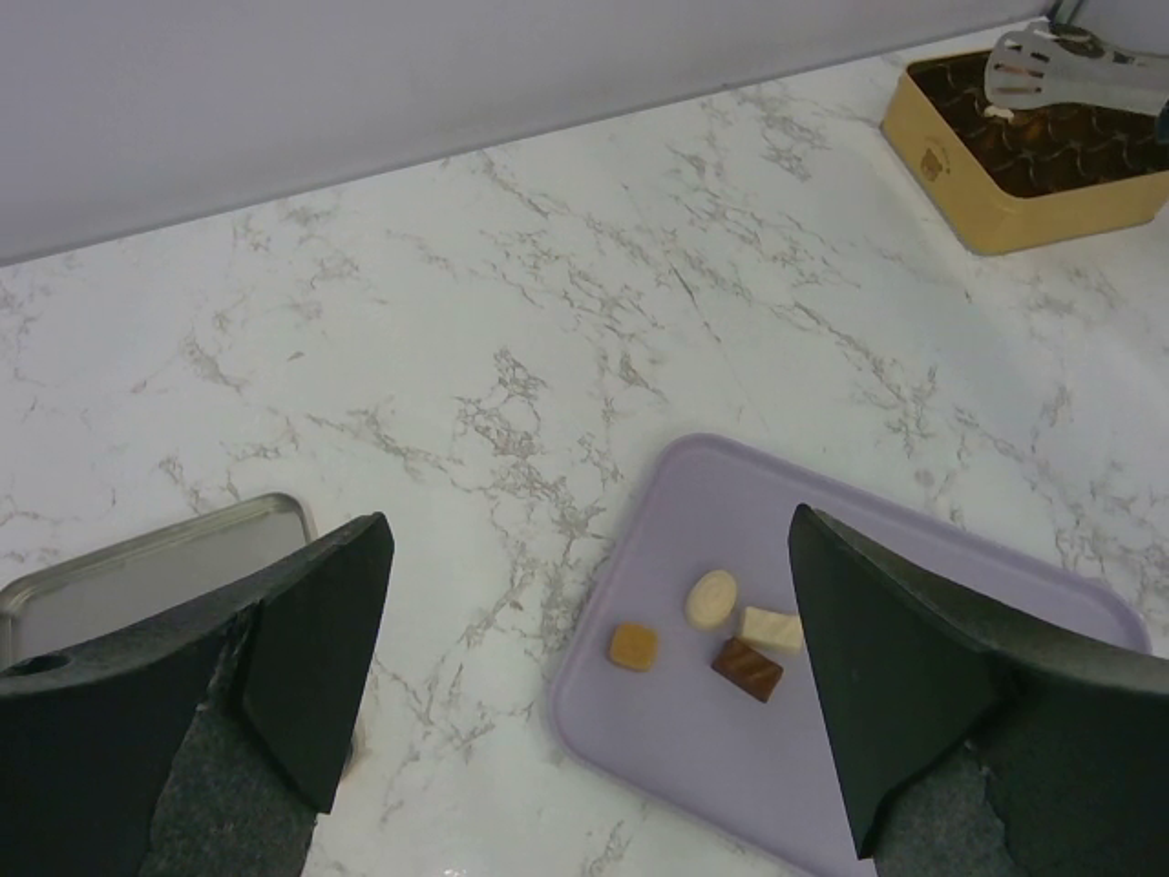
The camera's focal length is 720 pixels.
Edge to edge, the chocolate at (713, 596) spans 1.0 inches.
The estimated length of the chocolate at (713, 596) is 1.5 inches.
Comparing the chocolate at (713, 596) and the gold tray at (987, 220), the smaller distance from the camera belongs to the chocolate.
